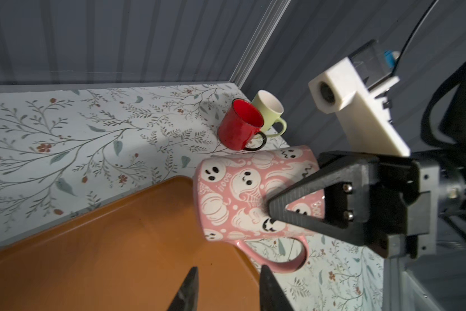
left or right of the jaws: the mug at <242, 122>
Answer:
right
left or right of the jaws: the handle at <287, 267>
Answer:
right
